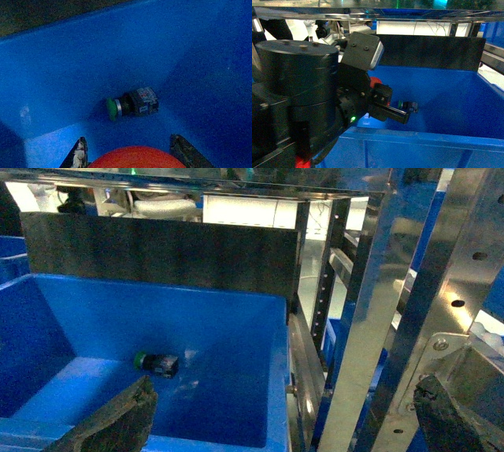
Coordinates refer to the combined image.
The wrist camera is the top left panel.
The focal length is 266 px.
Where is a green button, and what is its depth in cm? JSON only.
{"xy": [131, 104], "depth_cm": 38.8}
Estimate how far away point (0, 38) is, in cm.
30.5
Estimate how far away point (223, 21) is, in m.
0.401
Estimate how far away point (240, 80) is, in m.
0.439
